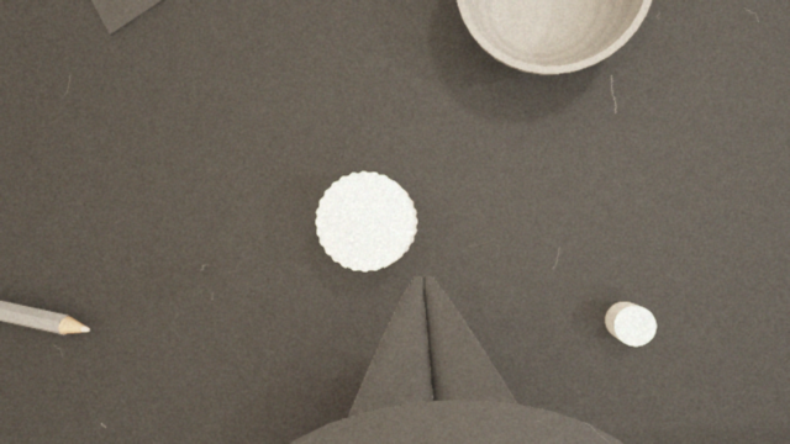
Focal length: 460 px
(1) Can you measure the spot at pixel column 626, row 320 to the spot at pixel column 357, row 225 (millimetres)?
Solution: Approx. 129 mm.
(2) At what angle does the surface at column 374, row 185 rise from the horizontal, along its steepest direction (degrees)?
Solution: Approx. 0°.
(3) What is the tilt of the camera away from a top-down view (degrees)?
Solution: Approx. 6°.
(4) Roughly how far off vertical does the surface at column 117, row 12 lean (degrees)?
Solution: Approx. 90°.
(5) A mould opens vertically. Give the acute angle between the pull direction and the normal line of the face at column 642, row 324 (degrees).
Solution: Approx. 0°.
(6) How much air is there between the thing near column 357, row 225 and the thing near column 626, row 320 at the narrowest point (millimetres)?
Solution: Approx. 99 mm.
